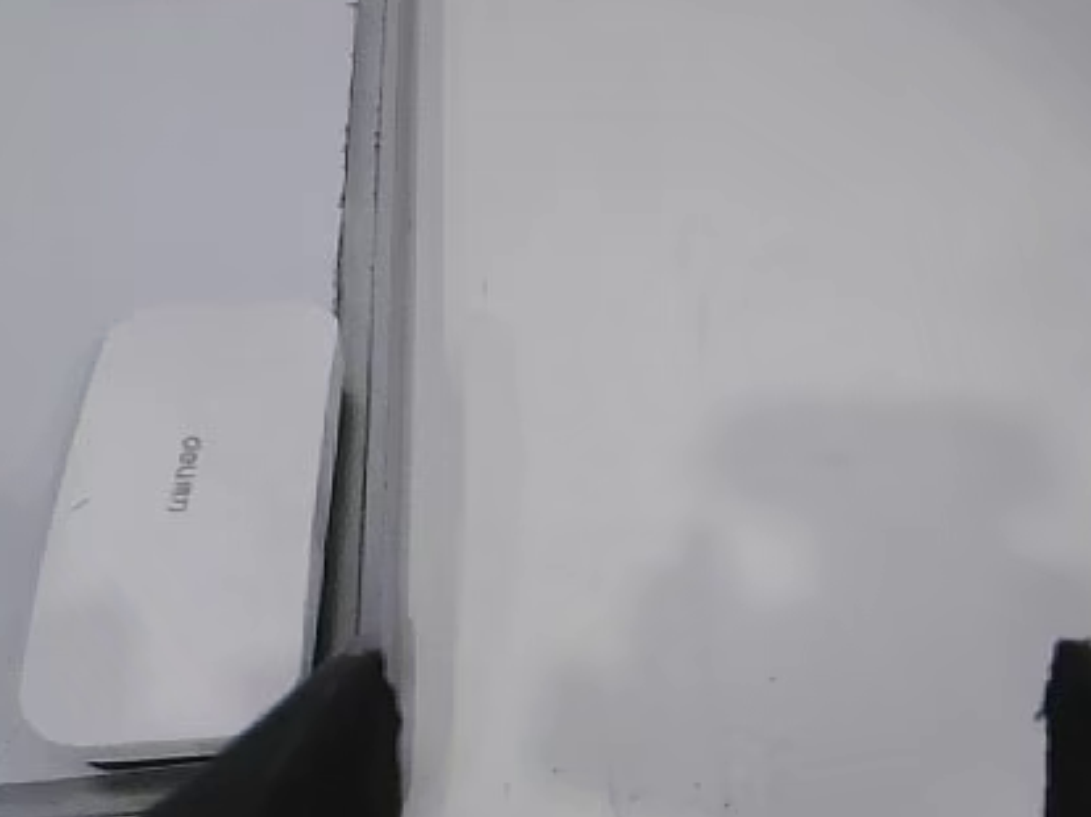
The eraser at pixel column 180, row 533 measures 6.4 cm across.
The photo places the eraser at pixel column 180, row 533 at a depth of 30.9 cm.
